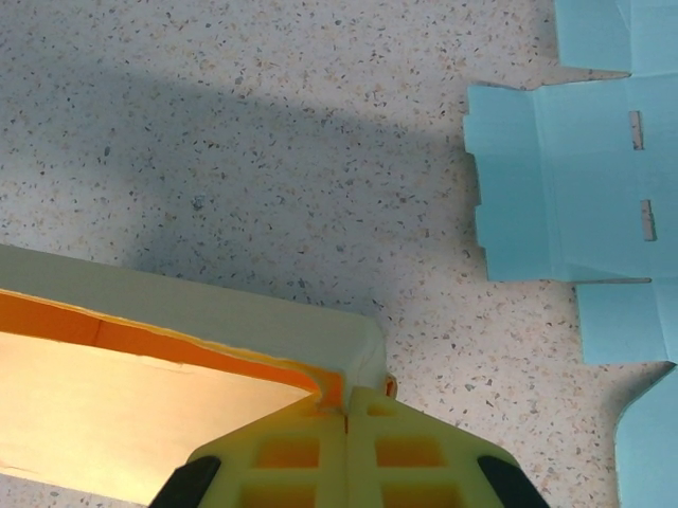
Seen from the camera, point 374,103 lies at a depth of 219 mm.
A straight line from point 214,422 to point 592,22 would be 241 mm long.
Looking through the camera, point 254,273 is about 218 mm away.
The distance from the camera to point 218,343 is 86 mm.
Measured point to point, point 254,273 and point 374,103 are 110 mm apart.
